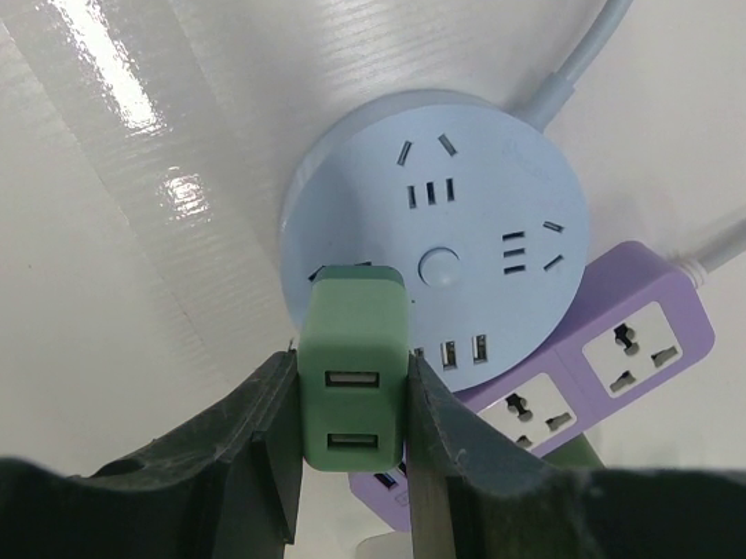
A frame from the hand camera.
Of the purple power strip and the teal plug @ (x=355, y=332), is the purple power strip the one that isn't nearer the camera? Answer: yes
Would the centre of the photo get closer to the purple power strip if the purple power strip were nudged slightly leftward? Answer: yes
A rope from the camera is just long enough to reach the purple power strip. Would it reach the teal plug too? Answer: yes
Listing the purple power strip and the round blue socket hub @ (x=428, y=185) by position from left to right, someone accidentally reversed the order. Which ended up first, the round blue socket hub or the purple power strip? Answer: the purple power strip
